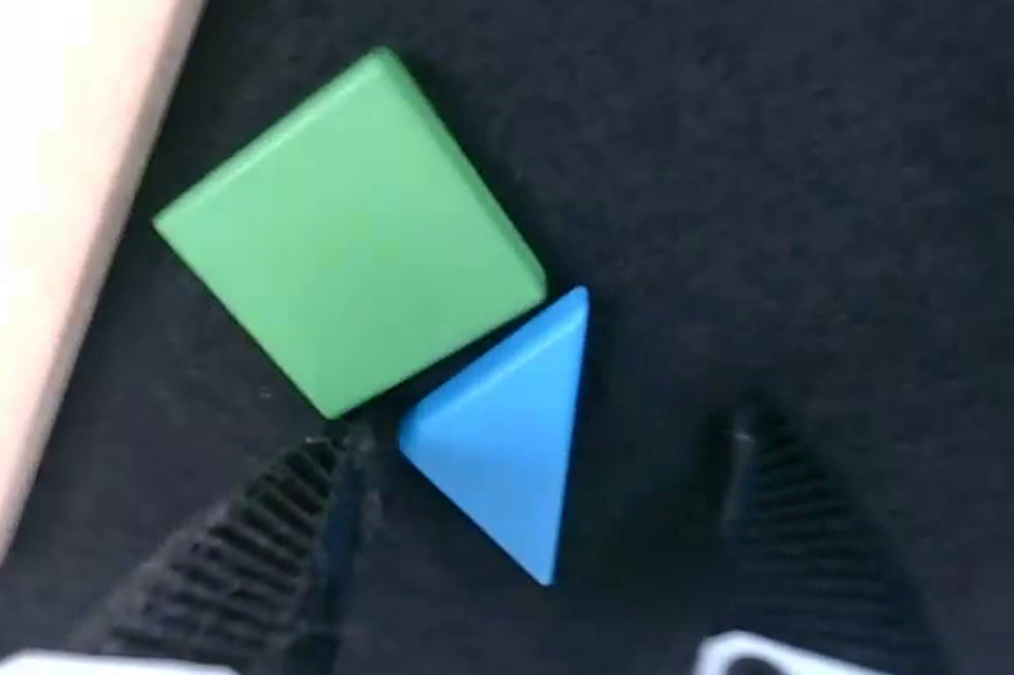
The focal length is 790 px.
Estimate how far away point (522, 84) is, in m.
0.104
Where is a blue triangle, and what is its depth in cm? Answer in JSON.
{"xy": [507, 431], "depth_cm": 12.2}
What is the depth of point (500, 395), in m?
0.119
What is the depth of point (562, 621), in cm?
14.6
